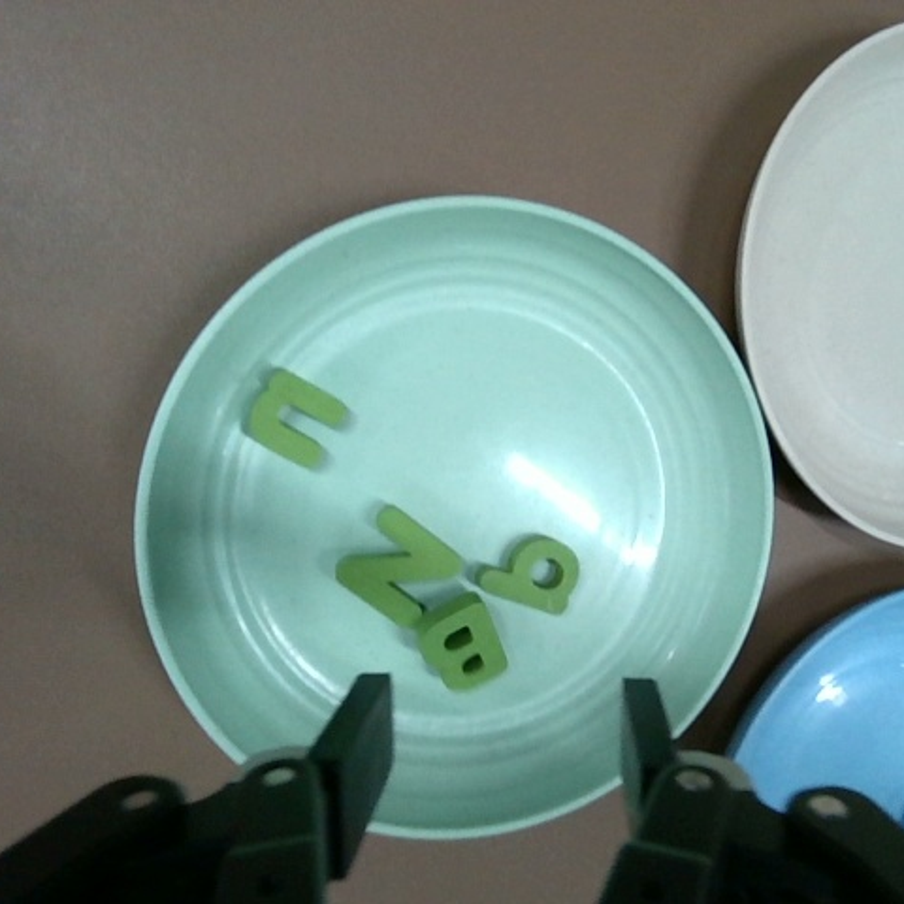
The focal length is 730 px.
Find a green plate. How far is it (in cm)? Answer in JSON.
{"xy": [697, 377], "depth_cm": 24.9}
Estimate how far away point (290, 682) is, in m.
0.226
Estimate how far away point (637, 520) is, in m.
0.263
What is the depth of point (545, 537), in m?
0.251
